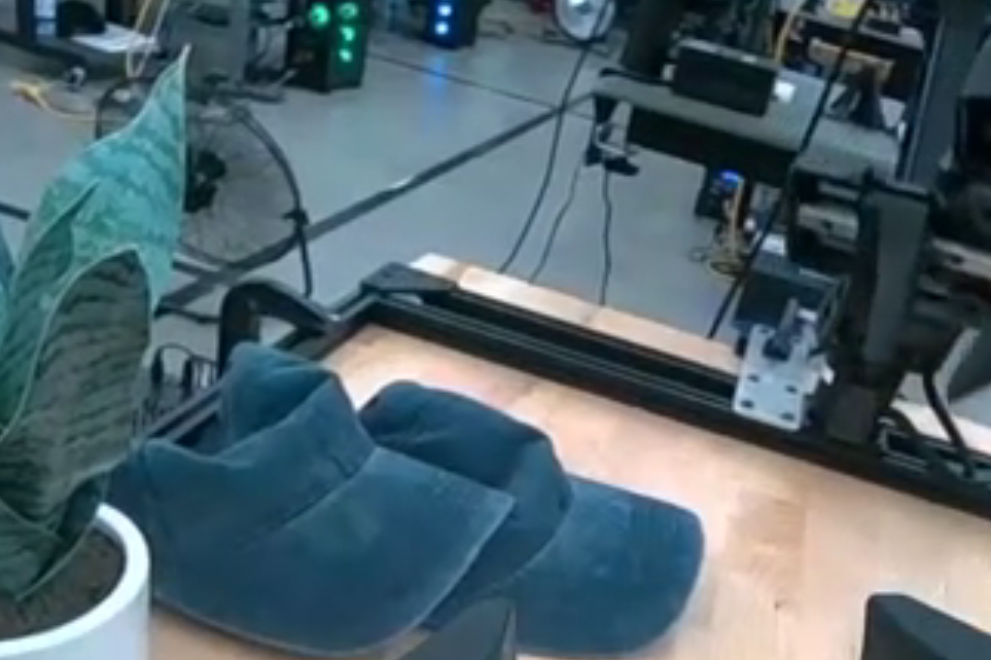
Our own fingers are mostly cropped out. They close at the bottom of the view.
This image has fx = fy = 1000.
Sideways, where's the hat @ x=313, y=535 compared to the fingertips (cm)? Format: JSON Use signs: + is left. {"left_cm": 13.3}
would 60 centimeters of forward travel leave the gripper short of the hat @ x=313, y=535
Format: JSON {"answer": false}
